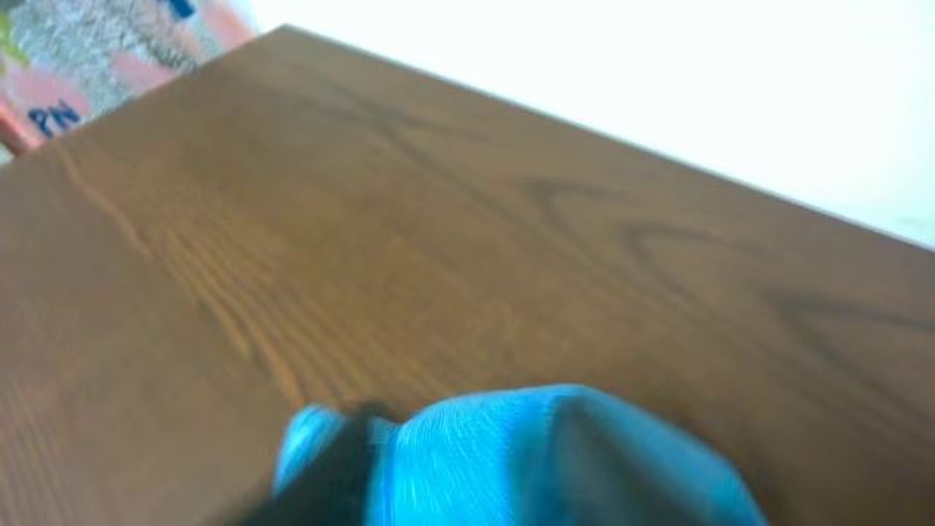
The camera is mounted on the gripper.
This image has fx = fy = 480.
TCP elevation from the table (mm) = 183
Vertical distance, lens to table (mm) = 277
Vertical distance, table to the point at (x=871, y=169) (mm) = 36
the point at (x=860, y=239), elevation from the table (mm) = 0
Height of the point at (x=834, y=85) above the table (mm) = 83
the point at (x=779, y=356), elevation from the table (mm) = 0
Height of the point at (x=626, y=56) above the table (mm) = 68
